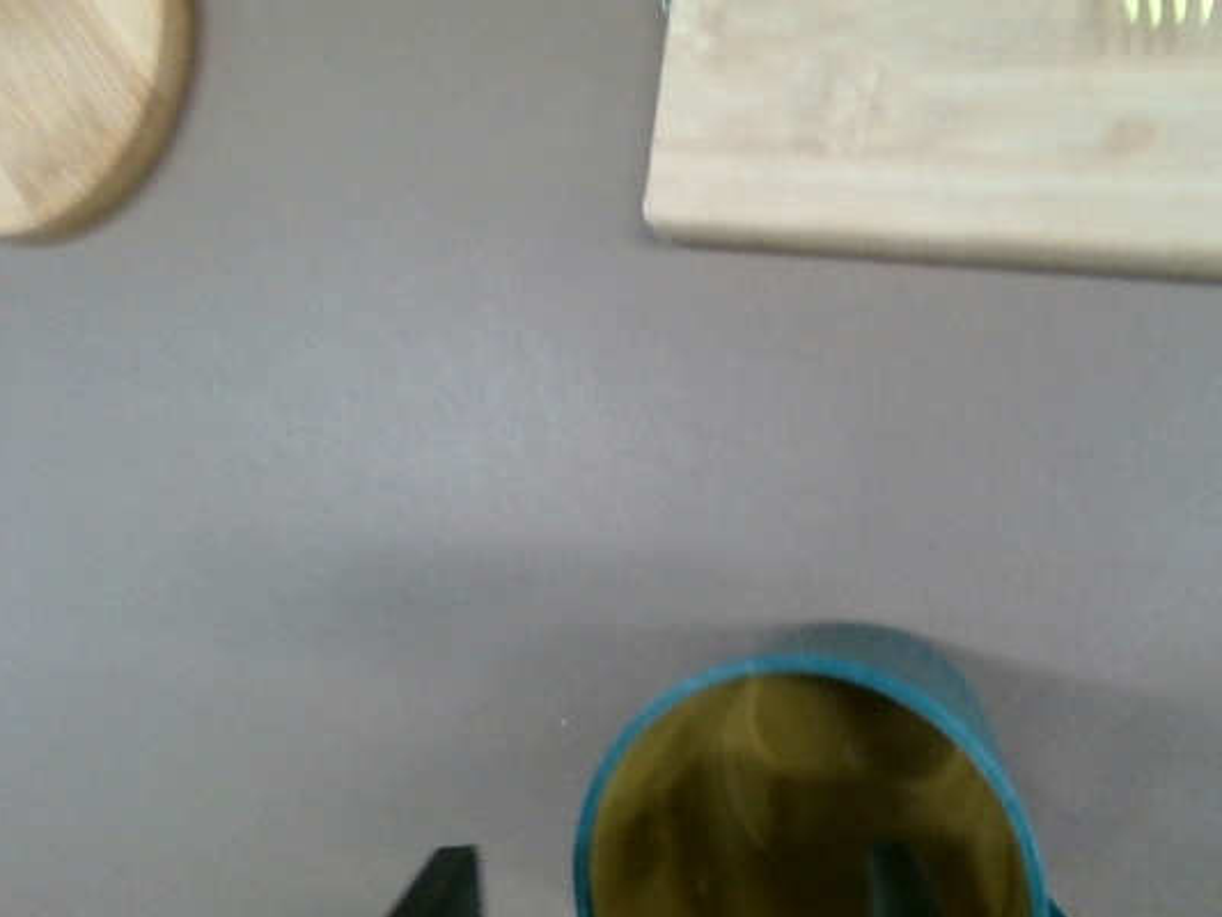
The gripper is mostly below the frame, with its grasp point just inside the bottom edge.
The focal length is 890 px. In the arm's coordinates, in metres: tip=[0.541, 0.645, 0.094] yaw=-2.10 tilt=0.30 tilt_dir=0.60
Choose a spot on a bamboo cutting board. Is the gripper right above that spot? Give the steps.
Bamboo cutting board: at (980, 131)
Going straight down, the gripper lands at: (765, 780)
Gap right in the picture ≈ 0.058 m
Gap up in the picture ≈ 0.165 m
Picture right, in the arm's axes = (cos(yaw), sin(yaw)) = (cos(-2.10), sin(-2.10)) = (-0.505, -0.863)
Picture up, in the arm's axes = (-sin(yaw), cos(yaw)) = (0.863, -0.505)
Move = gap right · picture right + gap up · picture up = 0.058 · (-0.505, -0.863) + 0.165 · (0.863, -0.505) = (0.113, -0.133) m
Target = tip + move = (0.541, 0.645) + (0.113, -0.133) = (0.654, 0.512) m
Distance to move = √(0.113² + (-0.133)²) = 0.175 m
Lined up (within 0.02 m)? 0.175 ≥ 0.02, so no
